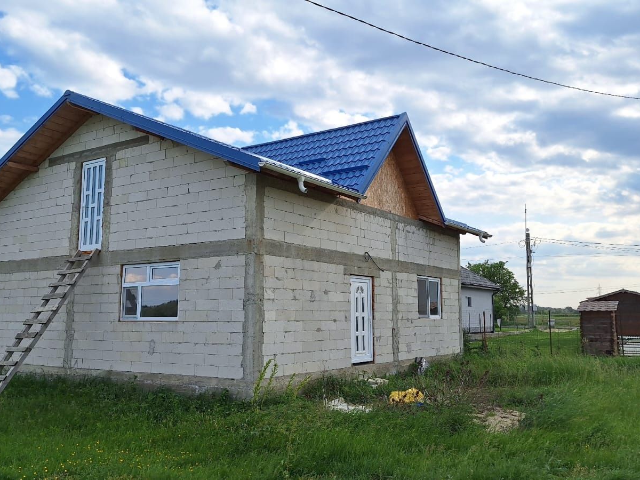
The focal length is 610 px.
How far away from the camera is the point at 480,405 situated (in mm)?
9925

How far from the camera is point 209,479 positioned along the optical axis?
6.34 meters

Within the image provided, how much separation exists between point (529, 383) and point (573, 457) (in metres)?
4.94

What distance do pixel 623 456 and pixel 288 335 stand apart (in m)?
5.53

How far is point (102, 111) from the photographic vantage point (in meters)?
11.9

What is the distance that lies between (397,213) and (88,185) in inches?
275

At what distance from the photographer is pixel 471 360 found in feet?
49.0

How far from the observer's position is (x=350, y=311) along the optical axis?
12.6 metres

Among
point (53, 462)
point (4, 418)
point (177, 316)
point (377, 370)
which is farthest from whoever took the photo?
point (377, 370)

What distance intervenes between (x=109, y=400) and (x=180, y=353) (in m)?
1.39

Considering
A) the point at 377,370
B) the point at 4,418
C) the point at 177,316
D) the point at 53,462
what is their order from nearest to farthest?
the point at 53,462, the point at 4,418, the point at 177,316, the point at 377,370

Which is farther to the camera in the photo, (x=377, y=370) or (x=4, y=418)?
(x=377, y=370)

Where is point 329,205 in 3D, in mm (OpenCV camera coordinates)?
(197, -687, 12156)

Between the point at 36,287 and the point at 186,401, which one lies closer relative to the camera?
the point at 186,401

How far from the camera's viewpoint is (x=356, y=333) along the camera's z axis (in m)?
12.8

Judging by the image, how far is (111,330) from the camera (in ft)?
38.7

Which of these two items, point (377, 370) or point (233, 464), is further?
point (377, 370)

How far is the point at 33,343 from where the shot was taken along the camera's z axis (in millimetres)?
11252

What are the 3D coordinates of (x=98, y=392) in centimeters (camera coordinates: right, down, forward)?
(-390, 269, 1075)

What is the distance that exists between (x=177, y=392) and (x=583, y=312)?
42.3 ft

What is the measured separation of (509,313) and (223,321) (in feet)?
152

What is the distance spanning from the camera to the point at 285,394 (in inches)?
400

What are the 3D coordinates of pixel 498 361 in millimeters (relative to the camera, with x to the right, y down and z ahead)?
(4072, 2773, 13844)
